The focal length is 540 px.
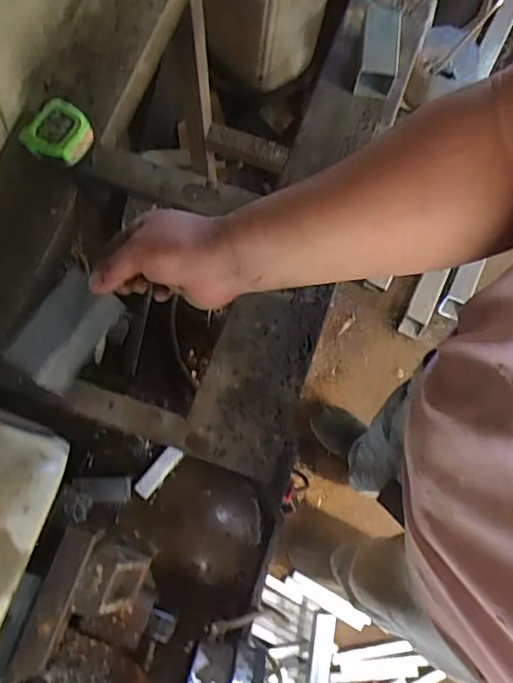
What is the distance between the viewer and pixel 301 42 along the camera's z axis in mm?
1356

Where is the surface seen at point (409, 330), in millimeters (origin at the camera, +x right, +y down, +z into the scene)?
(386, -28, 1377)

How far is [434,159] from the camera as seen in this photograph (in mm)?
356

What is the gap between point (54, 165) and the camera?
1.920ft

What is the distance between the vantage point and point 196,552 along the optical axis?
66.8cm

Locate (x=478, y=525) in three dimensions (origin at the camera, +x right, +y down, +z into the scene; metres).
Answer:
(0.132, 0.109, 0.322)

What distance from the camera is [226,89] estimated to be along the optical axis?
4.613 ft

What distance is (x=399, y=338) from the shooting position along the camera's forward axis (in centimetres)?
137.8

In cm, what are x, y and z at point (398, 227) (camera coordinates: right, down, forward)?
(10.1, -8.2, 38.9)

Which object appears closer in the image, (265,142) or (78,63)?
(78,63)

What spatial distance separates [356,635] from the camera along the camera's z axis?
3.978 feet

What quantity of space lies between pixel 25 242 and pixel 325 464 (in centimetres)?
92.9

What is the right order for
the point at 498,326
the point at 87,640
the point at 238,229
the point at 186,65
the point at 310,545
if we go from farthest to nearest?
the point at 310,545 → the point at 186,65 → the point at 87,640 → the point at 238,229 → the point at 498,326

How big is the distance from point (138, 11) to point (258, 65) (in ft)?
2.67

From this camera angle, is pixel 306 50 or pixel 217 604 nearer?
pixel 217 604

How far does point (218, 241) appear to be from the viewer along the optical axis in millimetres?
424

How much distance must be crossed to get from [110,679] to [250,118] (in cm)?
137.7

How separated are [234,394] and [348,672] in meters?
0.96

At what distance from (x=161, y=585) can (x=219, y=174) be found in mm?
998

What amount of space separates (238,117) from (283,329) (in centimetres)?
111.4

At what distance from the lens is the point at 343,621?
1.21 m

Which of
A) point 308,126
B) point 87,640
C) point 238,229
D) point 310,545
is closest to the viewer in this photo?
point 238,229

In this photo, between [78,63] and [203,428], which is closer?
[203,428]
